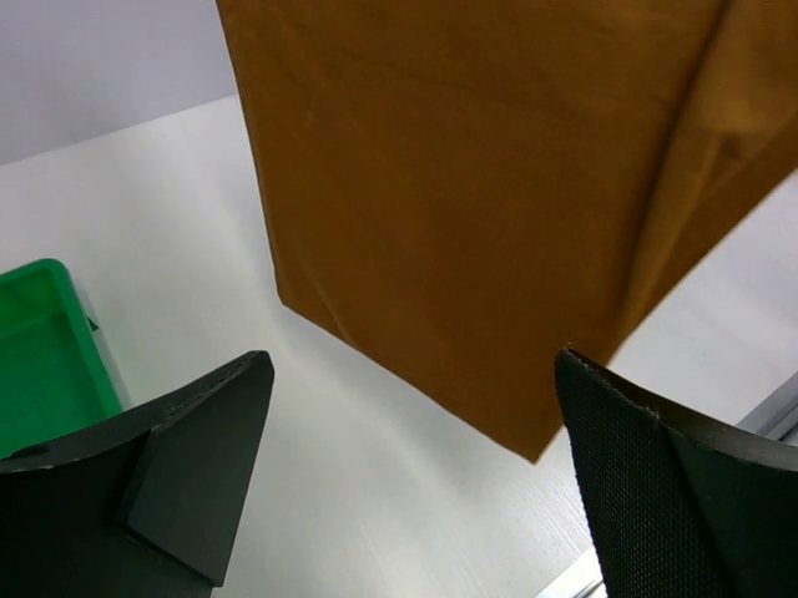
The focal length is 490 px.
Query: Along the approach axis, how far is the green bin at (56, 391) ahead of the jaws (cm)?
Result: roughly 13.6 cm
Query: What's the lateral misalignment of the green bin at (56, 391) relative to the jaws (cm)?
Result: 32.3 cm left
